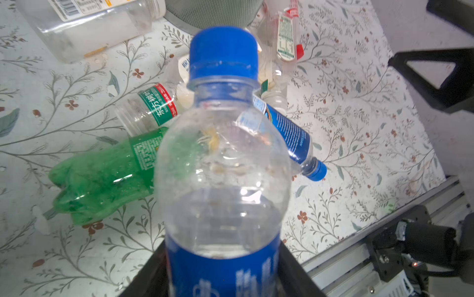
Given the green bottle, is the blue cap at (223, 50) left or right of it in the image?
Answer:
right
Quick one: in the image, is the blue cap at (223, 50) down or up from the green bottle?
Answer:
up
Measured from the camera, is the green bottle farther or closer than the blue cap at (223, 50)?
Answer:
farther
